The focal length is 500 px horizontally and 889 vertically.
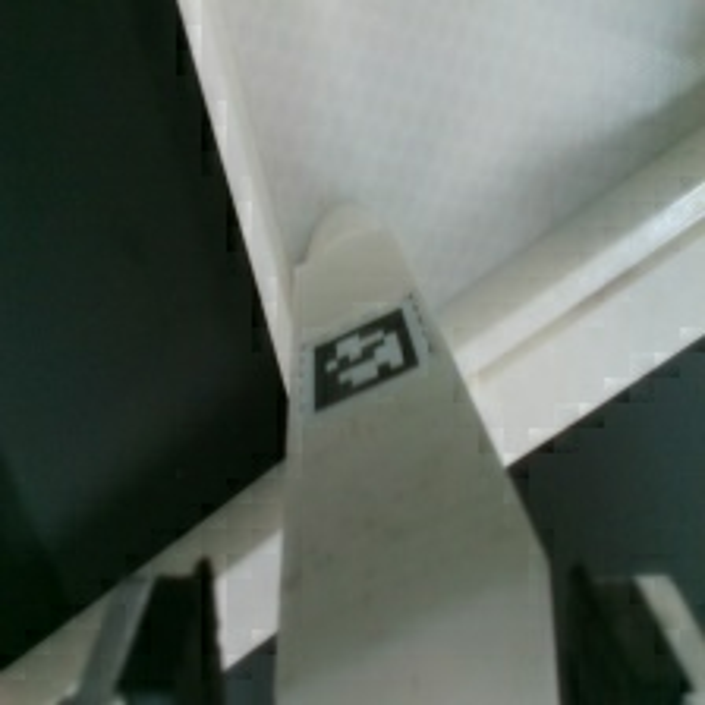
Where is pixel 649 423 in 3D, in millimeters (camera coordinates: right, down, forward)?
(121, 18, 206)

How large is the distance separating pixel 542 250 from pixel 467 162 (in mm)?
32

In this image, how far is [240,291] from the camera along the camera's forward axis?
18.0 cm

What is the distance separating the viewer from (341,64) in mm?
166

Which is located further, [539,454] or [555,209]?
[539,454]

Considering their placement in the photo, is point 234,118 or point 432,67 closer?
point 234,118

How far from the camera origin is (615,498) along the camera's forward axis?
0.212m

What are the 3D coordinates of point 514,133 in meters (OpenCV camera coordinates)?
(0.055, -0.042, 0.176)

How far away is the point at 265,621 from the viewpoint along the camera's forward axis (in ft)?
0.569

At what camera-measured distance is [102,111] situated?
0.540 feet

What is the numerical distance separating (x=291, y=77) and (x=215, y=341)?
0.060 m

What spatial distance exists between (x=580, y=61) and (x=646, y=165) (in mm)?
34

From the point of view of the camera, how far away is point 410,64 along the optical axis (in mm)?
168

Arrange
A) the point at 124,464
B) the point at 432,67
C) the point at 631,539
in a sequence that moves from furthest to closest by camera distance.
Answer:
1. the point at 631,539
2. the point at 124,464
3. the point at 432,67

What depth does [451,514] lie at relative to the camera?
6.6 centimetres

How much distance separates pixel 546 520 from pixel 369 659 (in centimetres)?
17.3

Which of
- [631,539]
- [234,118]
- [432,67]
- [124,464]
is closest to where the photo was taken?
[234,118]

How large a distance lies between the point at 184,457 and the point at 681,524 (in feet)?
0.692

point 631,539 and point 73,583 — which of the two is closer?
point 73,583

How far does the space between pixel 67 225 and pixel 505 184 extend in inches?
6.01

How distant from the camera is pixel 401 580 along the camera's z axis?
0.062 m

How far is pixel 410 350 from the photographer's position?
9.8 centimetres

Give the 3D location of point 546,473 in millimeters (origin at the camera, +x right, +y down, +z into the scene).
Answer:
(78, 29, 206)
